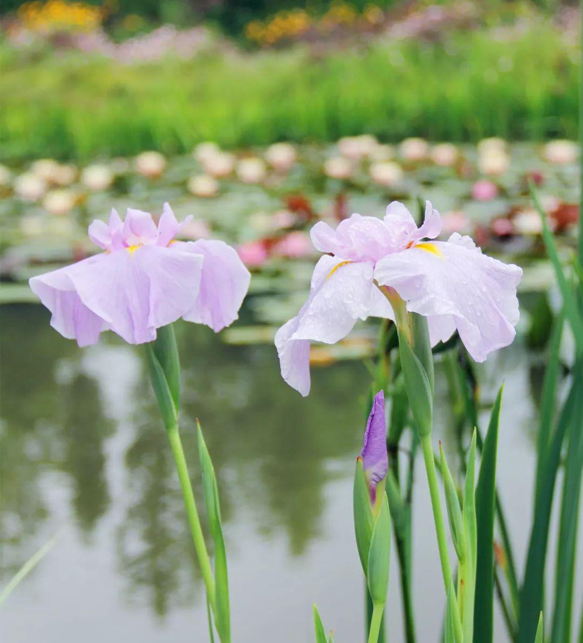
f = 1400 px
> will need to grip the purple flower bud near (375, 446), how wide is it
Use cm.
1.3
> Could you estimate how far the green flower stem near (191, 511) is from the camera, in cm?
81.1
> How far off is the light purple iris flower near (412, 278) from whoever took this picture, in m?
0.725
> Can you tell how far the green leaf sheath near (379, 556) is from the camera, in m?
0.754
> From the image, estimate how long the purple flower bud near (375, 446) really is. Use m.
0.061
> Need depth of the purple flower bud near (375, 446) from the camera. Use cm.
76.5
